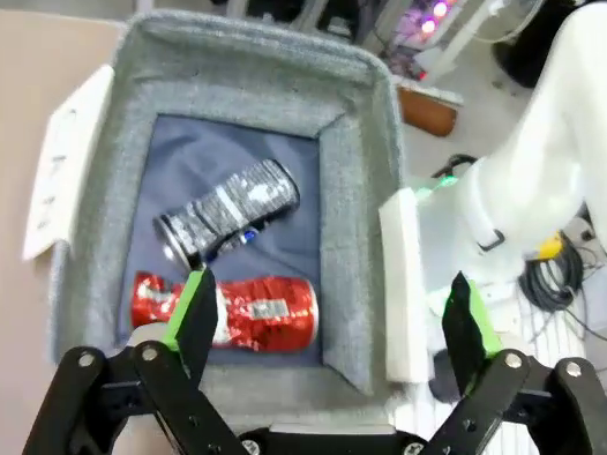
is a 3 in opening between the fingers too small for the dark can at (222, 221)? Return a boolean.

false

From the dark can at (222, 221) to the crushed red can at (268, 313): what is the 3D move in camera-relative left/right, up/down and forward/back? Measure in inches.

1.5 right, 2.4 down, 1.7 back

